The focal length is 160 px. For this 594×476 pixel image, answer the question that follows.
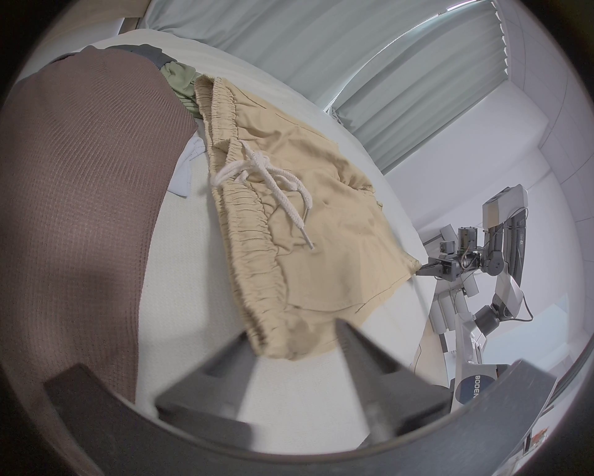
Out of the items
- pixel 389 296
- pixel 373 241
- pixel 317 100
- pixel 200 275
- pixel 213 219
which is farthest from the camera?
pixel 317 100

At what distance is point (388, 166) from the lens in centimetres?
186.6

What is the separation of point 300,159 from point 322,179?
41 mm

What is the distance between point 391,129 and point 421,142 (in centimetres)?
57.6

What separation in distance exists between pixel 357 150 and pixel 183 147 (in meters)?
1.010

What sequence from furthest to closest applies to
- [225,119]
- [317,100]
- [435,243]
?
[435,243] > [317,100] > [225,119]

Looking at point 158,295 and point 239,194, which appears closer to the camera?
point 158,295

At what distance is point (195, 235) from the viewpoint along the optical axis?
106 millimetres

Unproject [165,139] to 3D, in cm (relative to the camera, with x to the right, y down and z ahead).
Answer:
(-10.5, -8.0, 9.3)

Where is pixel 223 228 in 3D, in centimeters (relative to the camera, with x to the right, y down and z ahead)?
(-5.4, -0.8, 11.2)

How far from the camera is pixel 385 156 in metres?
1.697

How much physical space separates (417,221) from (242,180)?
99.07 inches

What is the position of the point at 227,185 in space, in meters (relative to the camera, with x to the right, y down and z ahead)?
(-0.057, -0.043, 0.122)

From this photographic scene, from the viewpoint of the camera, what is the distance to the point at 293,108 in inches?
17.60

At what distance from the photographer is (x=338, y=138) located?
0.646 m

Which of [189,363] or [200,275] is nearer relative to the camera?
[189,363]

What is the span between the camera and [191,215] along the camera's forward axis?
0.360ft

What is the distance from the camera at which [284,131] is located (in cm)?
18.5

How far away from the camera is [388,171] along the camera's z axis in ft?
6.355

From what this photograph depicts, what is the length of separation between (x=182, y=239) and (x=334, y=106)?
153.2cm

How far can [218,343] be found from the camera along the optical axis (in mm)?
83

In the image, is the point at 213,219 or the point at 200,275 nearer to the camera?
the point at 200,275

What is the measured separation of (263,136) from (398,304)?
1.159 ft
